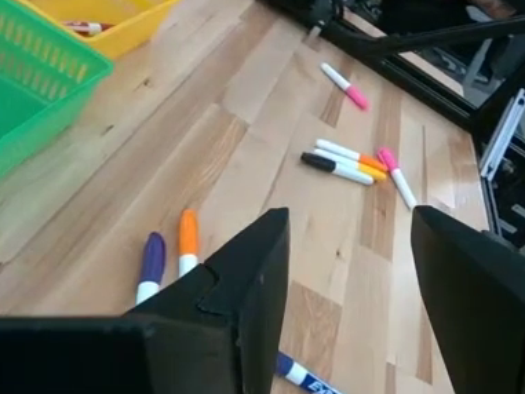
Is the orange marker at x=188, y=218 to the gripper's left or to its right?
That's left.

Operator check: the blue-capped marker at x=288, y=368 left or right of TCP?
left

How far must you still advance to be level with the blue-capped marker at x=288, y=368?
4.8 inches ahead.

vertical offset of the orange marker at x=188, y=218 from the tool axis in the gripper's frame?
It's 3.9 inches down in the gripper's frame.

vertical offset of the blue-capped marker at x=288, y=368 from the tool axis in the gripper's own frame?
It's 6.7 inches down.

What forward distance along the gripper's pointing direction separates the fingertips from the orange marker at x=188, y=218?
7.4 inches from the fingertips.

